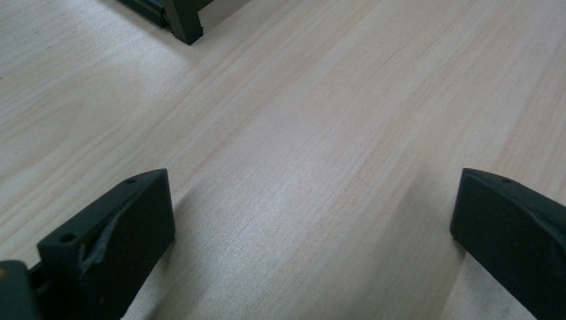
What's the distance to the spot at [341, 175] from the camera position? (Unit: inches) The camera sees the spot at [341, 175] at a depth of 5.4 in.
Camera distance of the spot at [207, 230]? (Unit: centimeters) The camera sees the spot at [207, 230] at a depth of 12.6 cm.
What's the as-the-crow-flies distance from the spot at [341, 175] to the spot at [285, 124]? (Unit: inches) The straight-line distance between the spot at [341, 175] and the spot at [285, 124] is 1.5 in.
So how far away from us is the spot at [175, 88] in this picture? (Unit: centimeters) From the lens, the spot at [175, 88] is about 16.1 cm away.
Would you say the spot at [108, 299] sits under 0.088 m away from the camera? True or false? true
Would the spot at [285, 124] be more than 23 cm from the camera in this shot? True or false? false
